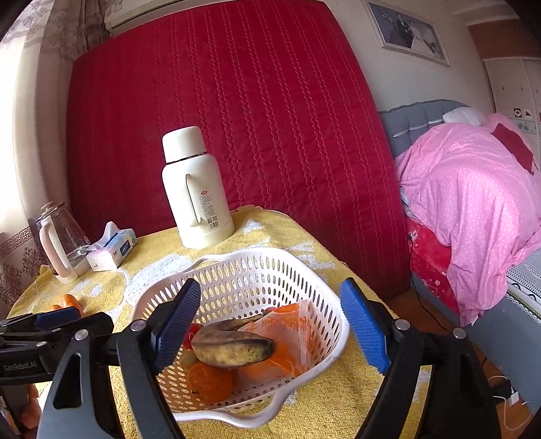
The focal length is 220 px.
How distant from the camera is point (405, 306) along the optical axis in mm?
943

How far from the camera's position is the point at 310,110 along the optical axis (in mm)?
945

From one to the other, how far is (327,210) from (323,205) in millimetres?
32

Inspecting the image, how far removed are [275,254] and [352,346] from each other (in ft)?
0.412

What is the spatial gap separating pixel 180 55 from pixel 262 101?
1.778 ft

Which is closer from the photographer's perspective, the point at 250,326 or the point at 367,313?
the point at 367,313

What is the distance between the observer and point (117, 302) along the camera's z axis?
283 mm

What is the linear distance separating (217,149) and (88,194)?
75.9 cm

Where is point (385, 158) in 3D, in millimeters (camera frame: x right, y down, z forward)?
(598, -320, 990)

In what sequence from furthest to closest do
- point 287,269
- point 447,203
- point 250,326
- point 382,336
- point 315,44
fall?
point 315,44, point 447,203, point 287,269, point 250,326, point 382,336

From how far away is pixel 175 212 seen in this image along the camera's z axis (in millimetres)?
426

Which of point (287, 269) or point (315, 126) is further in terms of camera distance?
point (315, 126)

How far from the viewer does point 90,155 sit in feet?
2.728

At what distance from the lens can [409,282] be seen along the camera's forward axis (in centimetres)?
105.3

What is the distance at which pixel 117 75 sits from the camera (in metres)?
0.791

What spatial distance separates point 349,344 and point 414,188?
45.01 inches

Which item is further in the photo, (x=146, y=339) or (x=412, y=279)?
(x=412, y=279)

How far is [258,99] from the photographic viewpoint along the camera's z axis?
0.921 metres

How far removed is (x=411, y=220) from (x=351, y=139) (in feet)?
1.849

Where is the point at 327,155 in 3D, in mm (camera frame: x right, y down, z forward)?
(265, -300, 962)

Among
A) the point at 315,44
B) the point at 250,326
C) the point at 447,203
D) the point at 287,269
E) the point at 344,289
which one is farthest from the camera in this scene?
the point at 315,44

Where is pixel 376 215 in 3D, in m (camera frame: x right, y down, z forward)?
(0.529, -0.021, 0.996)

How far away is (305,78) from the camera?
36.62 inches
